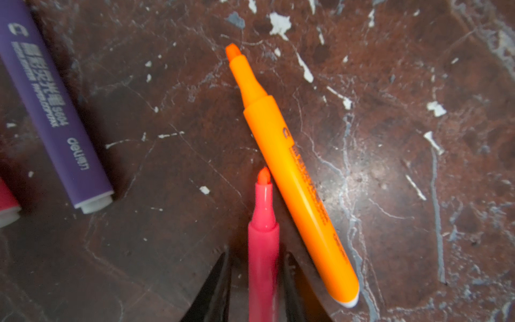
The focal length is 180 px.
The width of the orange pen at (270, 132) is 0.6 inches.
